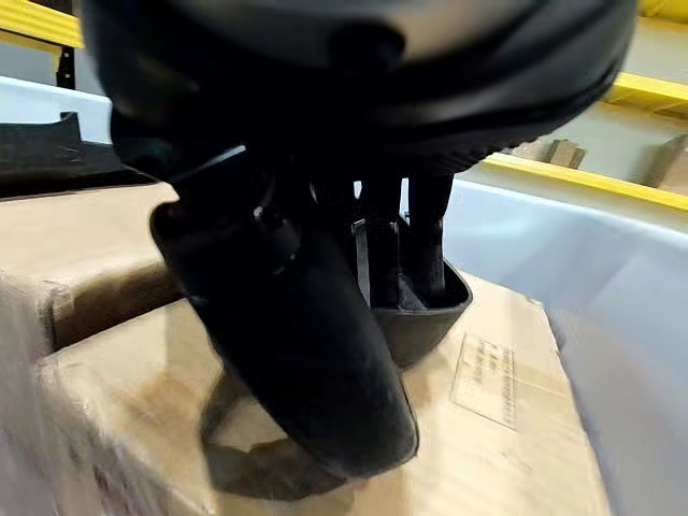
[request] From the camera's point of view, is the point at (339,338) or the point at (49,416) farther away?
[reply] point at (49,416)
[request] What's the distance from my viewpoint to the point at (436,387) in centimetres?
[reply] 14.3
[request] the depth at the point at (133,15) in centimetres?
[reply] 4.2
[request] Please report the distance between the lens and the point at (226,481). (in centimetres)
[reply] 8.7
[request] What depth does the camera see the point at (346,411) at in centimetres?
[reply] 6.8
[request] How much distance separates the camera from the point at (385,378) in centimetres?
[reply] 7.2
